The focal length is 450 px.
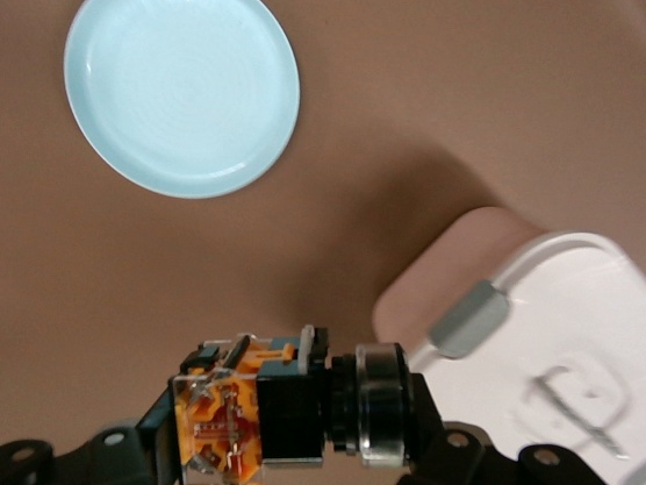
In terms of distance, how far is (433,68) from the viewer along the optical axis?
41.3cm

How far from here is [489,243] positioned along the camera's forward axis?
0.397 metres

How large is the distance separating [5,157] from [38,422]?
296 millimetres

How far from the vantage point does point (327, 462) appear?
23.40 inches

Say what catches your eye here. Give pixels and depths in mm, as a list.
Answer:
- blue plate (181, 79): 378 mm
- orange switch (258, 409): 121 mm
- box (568, 344): 375 mm

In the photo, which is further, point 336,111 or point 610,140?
point 610,140

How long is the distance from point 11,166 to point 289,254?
26.0 cm

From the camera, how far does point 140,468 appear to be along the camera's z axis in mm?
100

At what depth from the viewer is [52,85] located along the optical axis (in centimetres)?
36.8

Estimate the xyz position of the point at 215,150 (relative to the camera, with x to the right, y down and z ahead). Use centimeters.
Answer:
(-9.7, -8.3, 40.6)

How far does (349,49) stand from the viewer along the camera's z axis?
394 millimetres

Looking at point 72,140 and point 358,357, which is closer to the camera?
point 358,357

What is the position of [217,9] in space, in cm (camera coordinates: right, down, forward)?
(-8.5, -18.8, 36.1)

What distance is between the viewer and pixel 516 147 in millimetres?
459

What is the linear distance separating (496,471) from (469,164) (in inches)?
15.46

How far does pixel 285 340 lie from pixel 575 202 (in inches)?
18.50

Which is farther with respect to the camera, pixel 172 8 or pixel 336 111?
pixel 336 111

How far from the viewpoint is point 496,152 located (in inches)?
18.03
